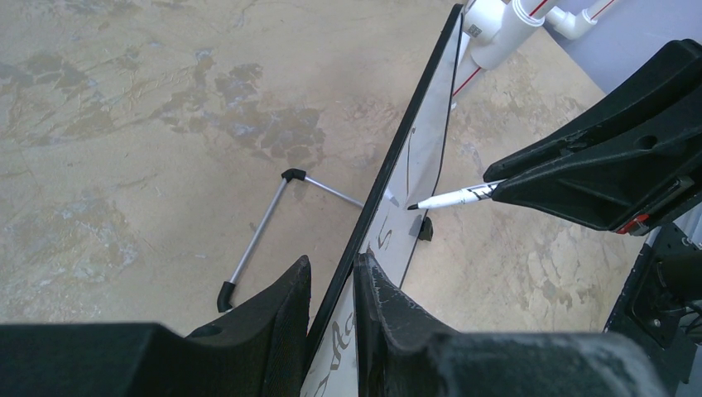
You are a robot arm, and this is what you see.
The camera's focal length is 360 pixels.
| the thin metal leg at (x=337, y=193) ahead of fingertips along the gripper's axis | 7.1 inches |
| depth reading for the marker | 8.7 inches |
| the thin metal leg at (x=337, y=193) left-right offset from the fingertips | 0.5 inches to the left |
| sideways alignment to the marker | 3.2 inches to the right |
